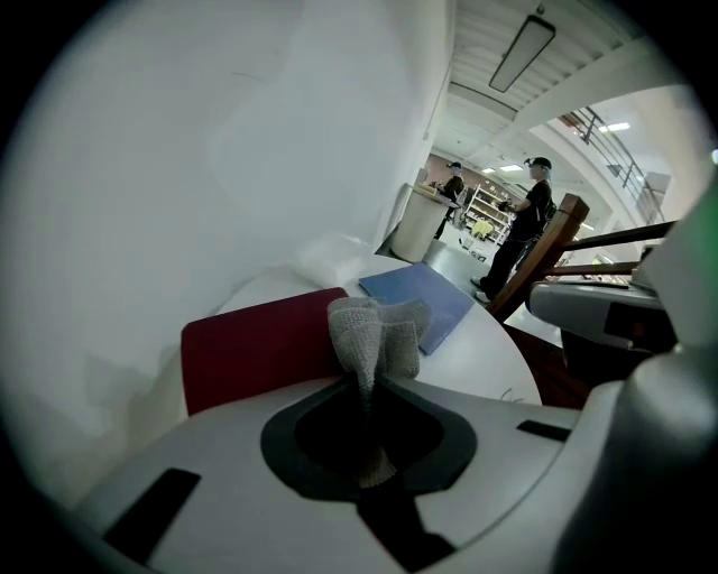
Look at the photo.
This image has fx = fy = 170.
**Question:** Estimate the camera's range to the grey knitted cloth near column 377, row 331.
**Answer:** That's 104 mm.

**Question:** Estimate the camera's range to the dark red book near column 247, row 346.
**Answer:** That's 109 mm.

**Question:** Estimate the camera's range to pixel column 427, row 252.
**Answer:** That's 2357 mm.

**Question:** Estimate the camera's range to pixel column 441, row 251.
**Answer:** That's 2613 mm.

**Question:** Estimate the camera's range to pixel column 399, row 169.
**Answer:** That's 1130 mm.

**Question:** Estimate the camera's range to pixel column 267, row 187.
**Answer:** That's 250 mm.

